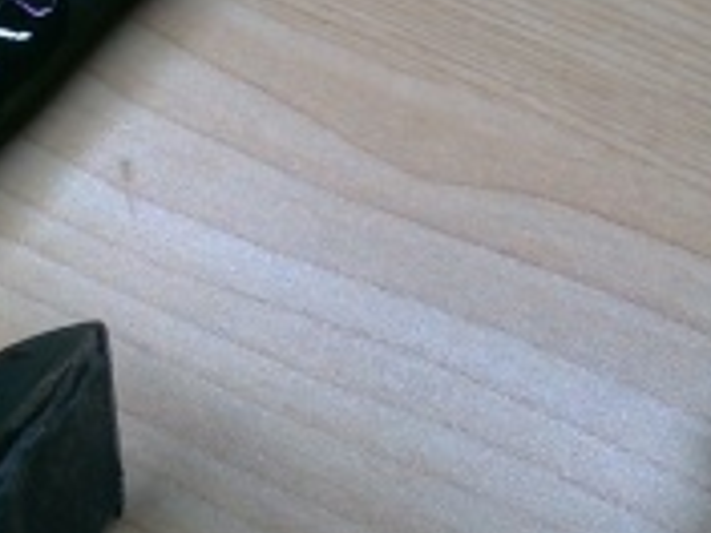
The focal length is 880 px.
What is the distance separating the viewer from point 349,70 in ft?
0.452

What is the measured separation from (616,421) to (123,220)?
7.1 centimetres

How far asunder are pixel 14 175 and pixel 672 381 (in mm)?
95

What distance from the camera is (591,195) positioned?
125 mm

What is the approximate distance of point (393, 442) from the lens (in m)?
0.106

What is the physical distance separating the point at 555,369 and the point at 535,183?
2.9 centimetres

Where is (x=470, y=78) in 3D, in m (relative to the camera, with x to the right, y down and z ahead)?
(0.018, -0.029, 0.136)

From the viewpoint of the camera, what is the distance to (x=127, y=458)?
0.106m

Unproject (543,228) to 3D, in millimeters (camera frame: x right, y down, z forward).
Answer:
(26, -5, 122)

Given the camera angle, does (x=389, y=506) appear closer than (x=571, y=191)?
Yes

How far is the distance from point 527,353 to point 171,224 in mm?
52

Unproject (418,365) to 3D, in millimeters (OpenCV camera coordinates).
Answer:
(8, 13, 111)

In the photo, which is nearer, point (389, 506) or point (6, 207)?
point (389, 506)

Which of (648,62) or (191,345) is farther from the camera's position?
(648,62)

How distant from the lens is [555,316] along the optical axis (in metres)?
0.115

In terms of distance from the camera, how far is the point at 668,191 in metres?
0.125

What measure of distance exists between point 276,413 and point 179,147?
0.147 feet

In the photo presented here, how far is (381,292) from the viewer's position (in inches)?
4.61

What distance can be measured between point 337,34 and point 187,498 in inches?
3.04

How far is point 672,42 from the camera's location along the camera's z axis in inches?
5.52

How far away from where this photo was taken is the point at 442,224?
12.3cm
